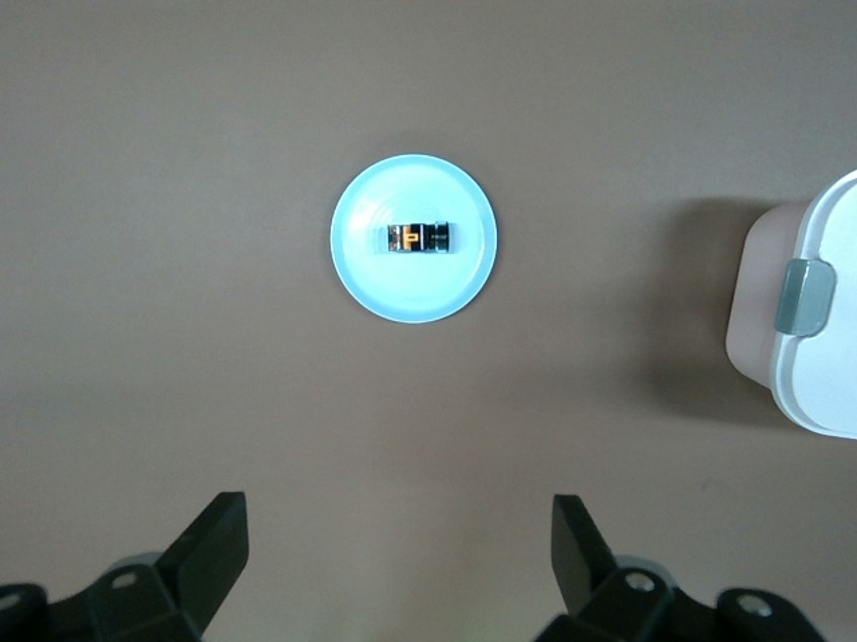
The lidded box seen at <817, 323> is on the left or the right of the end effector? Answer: right
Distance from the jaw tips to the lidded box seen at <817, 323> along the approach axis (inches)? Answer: 11.1 inches
